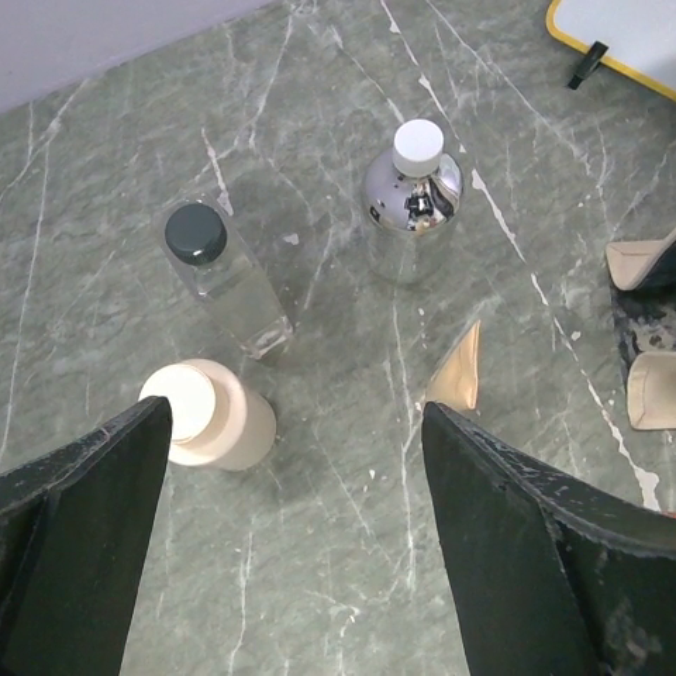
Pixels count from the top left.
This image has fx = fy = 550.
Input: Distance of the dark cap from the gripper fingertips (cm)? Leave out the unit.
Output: 20.3
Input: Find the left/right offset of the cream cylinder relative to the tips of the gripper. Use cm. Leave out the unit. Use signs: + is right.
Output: -5.0
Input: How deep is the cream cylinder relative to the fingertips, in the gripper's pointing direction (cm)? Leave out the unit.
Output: 10.2
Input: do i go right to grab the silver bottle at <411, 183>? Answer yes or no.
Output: yes
